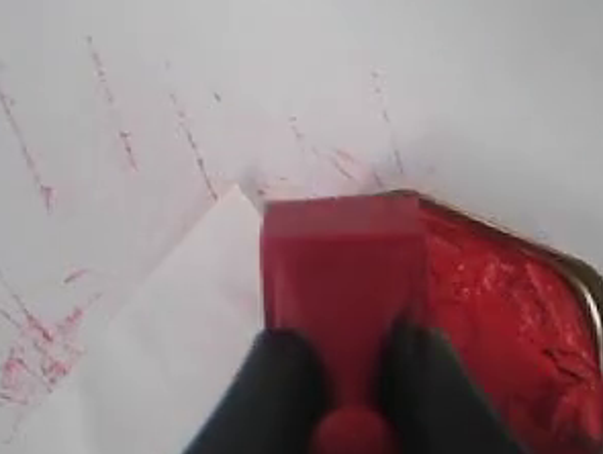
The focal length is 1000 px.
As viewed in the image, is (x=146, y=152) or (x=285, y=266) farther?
(x=146, y=152)

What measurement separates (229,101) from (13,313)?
0.313 feet

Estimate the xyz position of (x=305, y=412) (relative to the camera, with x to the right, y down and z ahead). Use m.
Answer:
(0.000, 0.019, 0.104)

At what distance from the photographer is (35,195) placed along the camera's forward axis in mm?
267

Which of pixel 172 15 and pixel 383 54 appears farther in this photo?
pixel 383 54

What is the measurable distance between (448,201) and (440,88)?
0.154ft

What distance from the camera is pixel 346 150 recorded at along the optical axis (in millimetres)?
334

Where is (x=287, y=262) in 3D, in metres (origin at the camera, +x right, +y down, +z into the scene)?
(-0.002, 0.004, 0.112)

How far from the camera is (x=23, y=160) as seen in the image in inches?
10.54

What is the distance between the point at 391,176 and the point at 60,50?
122 millimetres

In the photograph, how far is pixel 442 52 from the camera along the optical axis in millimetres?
385

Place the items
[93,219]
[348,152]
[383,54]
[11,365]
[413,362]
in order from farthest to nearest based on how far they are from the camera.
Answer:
[383,54]
[348,152]
[93,219]
[11,365]
[413,362]

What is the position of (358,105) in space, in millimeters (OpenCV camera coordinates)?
(20, -42, 343)

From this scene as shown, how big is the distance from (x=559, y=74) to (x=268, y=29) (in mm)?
160

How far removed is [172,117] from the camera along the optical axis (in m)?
0.299

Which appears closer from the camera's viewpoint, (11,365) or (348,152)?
(11,365)

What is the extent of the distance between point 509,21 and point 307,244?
33.3cm

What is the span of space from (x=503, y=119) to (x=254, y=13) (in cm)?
12.2

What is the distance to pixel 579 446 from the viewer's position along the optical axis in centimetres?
36.0

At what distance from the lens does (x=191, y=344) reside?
0.287 meters

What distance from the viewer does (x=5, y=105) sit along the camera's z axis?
268 mm

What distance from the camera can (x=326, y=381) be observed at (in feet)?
0.364

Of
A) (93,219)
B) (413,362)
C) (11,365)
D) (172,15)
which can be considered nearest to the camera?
(413,362)
